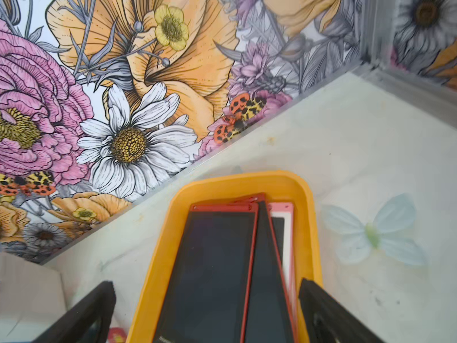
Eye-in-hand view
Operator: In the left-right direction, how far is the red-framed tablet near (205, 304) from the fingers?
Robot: Left 0.004 m
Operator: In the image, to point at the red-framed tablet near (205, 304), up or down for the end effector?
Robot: Down
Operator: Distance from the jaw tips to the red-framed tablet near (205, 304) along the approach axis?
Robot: About 0.120 m
